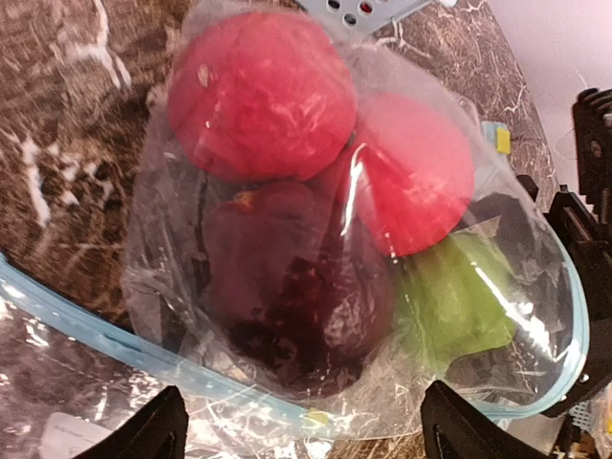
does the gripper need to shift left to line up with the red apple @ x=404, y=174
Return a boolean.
false
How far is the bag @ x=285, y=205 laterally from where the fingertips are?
0.7 centimetres to the left
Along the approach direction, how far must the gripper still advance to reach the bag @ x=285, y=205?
4.5 centimetres
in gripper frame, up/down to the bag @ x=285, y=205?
4.9 centimetres up
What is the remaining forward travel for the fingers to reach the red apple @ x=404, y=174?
5.7 centimetres
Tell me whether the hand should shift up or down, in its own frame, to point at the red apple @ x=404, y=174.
up
